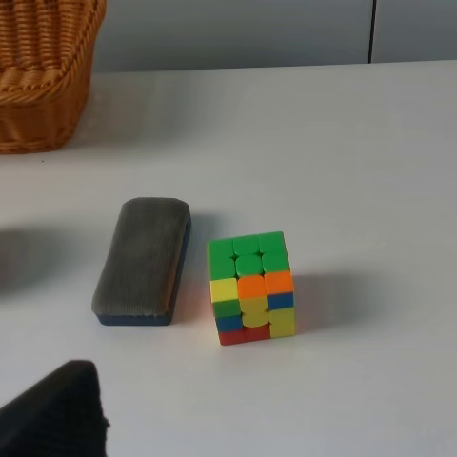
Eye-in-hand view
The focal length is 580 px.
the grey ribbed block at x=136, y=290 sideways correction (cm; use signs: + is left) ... +12
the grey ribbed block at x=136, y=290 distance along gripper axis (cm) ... 27
